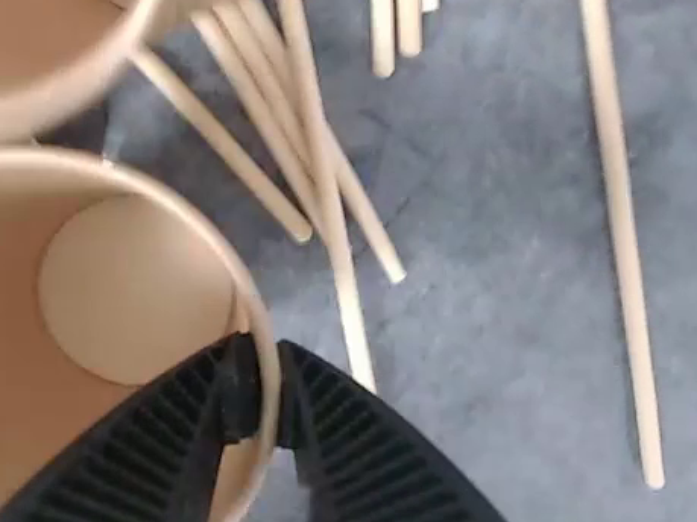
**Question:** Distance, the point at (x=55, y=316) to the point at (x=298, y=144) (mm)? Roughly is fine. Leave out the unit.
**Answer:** 82

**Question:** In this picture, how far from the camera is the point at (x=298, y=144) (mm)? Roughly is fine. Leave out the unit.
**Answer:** 184

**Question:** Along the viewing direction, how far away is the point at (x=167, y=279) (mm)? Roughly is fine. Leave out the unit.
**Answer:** 185

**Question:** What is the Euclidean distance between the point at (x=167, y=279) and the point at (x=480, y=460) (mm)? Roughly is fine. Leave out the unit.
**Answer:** 111

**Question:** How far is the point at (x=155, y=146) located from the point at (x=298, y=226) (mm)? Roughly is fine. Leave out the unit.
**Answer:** 45

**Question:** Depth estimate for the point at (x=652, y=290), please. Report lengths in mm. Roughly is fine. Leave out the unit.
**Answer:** 203

